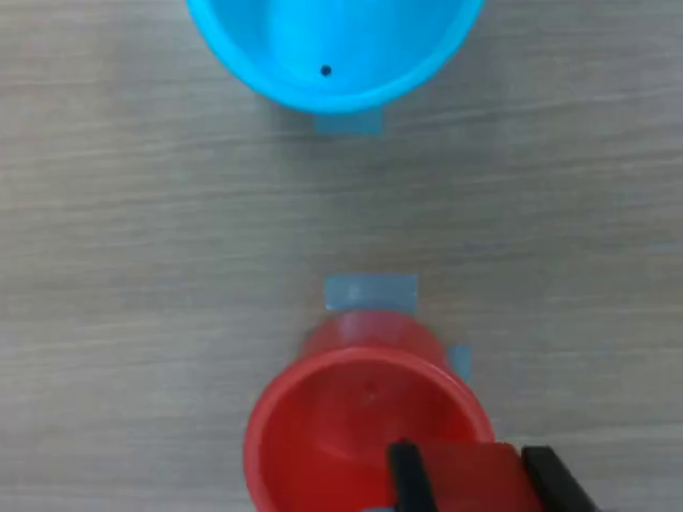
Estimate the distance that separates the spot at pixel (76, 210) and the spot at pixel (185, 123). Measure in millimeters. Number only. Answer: 68
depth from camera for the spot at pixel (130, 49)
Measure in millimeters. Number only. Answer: 291
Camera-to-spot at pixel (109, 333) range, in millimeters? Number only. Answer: 322
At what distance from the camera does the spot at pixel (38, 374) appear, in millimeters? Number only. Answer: 330
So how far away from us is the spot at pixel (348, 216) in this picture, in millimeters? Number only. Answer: 301
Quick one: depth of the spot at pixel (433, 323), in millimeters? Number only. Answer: 309
